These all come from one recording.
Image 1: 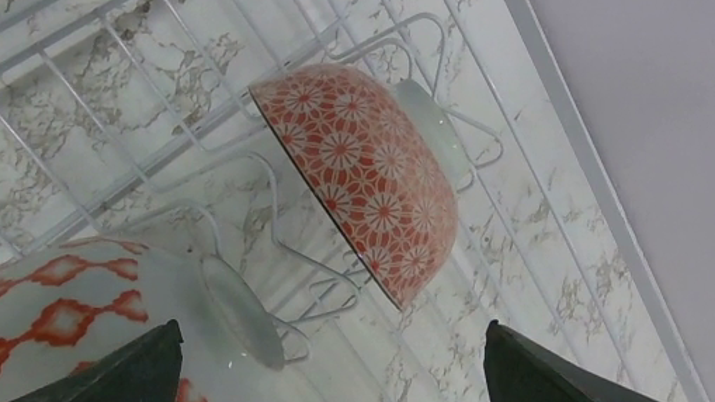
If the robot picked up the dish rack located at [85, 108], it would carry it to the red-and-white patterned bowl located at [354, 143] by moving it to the right in the frame.
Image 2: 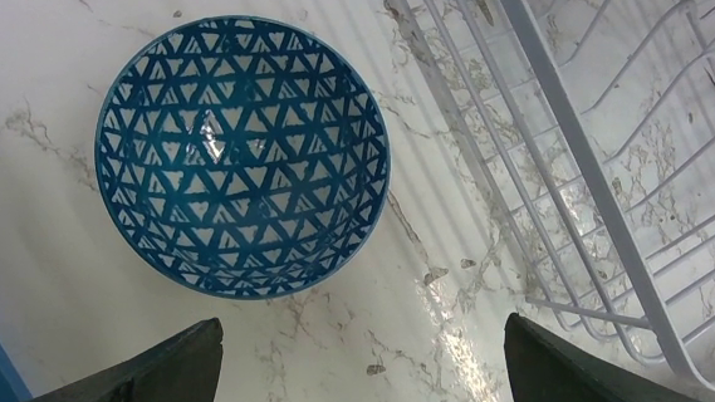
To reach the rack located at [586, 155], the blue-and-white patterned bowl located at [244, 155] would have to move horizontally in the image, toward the right.
